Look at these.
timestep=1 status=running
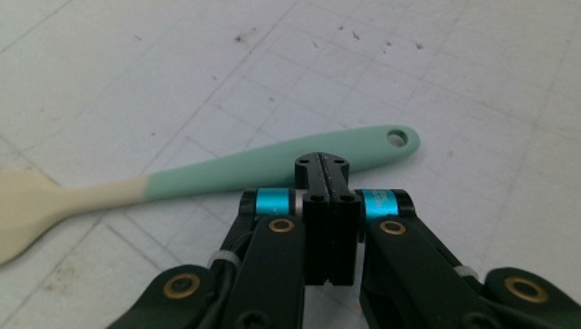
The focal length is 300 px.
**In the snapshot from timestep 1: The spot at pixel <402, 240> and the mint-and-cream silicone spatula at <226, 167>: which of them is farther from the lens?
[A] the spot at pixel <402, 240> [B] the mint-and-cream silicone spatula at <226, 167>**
B

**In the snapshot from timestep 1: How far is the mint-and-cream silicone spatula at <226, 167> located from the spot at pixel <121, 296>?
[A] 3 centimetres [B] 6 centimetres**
B

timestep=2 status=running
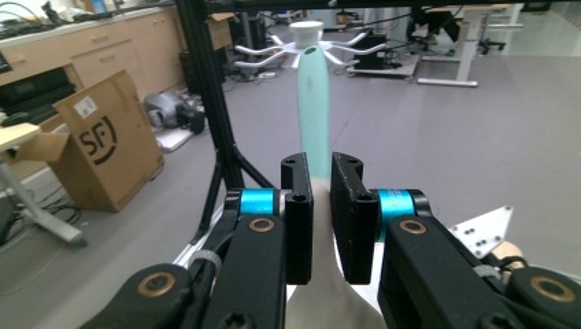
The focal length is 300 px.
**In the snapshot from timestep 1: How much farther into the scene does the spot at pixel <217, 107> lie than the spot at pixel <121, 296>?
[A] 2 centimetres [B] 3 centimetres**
B

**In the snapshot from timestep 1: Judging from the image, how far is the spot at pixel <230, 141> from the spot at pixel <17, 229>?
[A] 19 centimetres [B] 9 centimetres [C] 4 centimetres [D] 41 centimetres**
B

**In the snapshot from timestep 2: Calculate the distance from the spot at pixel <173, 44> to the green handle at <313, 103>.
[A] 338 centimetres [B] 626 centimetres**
A

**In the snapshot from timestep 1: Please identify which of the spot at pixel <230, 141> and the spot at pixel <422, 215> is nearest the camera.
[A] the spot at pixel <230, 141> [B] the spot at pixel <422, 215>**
B

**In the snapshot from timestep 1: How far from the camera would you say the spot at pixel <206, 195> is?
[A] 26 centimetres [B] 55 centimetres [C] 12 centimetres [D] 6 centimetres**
C

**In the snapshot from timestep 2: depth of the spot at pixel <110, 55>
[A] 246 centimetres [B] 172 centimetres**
A

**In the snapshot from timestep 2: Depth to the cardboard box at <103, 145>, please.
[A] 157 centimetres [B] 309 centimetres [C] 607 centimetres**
A

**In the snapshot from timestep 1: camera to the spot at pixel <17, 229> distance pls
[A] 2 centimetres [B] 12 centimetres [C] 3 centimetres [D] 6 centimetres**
B

